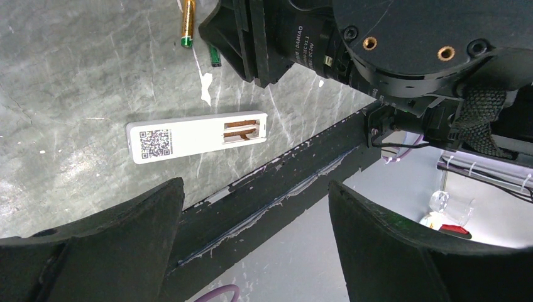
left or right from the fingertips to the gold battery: Left.
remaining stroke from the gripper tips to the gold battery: 0.160 meters.
